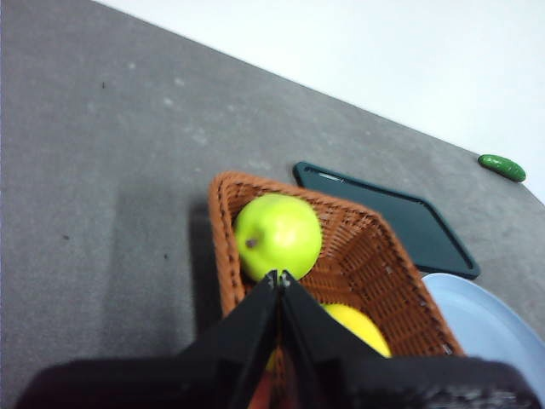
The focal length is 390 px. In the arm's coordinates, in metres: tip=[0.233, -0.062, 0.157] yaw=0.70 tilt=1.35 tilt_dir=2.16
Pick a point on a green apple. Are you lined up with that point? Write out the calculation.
Green apple: pixel (277, 227)
Spot straight below the gripper: below the image
Gap right in the image ≈ 0.030 m
Gap up in the image ≈ 0.125 m
Image right, in the arm's axes = (cos(yaw), sin(yaw)) = (cos(0.70), sin(0.70)) = (0.765, 0.644)
Image up, in the arm's axes = (-sin(yaw), cos(yaw)) = (-0.644, 0.765)
Move = gap right · image right + gap up · image up = 0.030 · (0.765, 0.644) + 0.125 · (-0.644, 0.765) = (-0.058, 0.115) m
New position = tip + move = (0.233, -0.062) + (-0.058, 0.115) = (0.175, 0.053) m
Distance to move = √((-0.058)² + 0.115²) = 0.129 m
Lined up (within 0.02 m)? 0.129 ≥ 0.02, so no
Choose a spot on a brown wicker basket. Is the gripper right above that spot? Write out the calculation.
Brown wicker basket: pixel (364, 270)
Spot straight below the gripper: below the image
Gap right in the image ≈ 0.150 m
Gap up in the image ≈ 0.184 m
Image right, in the arm's axes = (cos(yaw), sin(yaw)) = (cos(0.70), sin(0.70)) = (0.765, 0.644)
Image up, in the arm's axes = (-sin(yaw), cos(yaw)) = (-0.644, 0.765)
Move = gap right · image right + gap up · image up = 0.150 · (0.765, 0.644) + 0.184 · (-0.644, 0.765) = (-0.004, 0.237) m
New position = tip + move = (0.233, -0.062) + (-0.004, 0.237) = (0.229, 0.175) m
Distance to move = √((-0.004)² + 0.237²) = 0.237 m
Lined up (within 0.02 m)? 0.237 ≥ 0.02, so no
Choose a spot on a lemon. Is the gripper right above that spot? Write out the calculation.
Lemon: pixel (347, 315)
Spot straight below the gripper: below the image
Gap right in the image ≈ 0.094 m
Gap up in the image ≈ 0.084 m
Image right, in the arm's axes = (cos(yaw), sin(yaw)) = (cos(0.70), sin(0.70)) = (0.765, 0.644)
Image up, in the arm's axes = (-sin(yaw), cos(yaw)) = (-0.644, 0.765)
Move = gap right · image right + gap up · image up = 0.094 · (0.765, 0.644) + 0.084 · (-0.644, 0.765) = (0.018, 0.125) m
New position = tip + move = (0.233, -0.062) + (0.018, 0.125) = (0.251, 0.063) m
Distance to move = √(0.018² + 0.125²) = 0.126 m
Lined up (within 0.02 m)? 0.126 ≥ 0.02, so no
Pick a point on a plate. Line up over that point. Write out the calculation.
Plate: pixel (490, 332)
Spot straight below the gripper: below the image
Gap right in the image ≈ 0.345 m
Gap up in the image ≈ 0.197 m
Image right, in the arm's axes = (cos(yaw), sin(yaw)) = (cos(0.70), sin(0.70)) = (0.765, 0.644)
Image up, in the arm's axes = (-sin(yaw), cos(yaw)) = (-0.644, 0.765)
Move = gap right · image right + gap up · image up = 0.345 · (0.765, 0.644) + 0.197 · (-0.644, 0.765) = (0.137, 0.373) m
New position = tip + move = (0.233, -0.062) + (0.137, 0.373) = (0.370, 0.311) m
Distance to move = √(0.137² + 0.373²) = 0.397 m
Lined up before moving (within 0.02 m)? 0.397 ≥ 0.02, so no
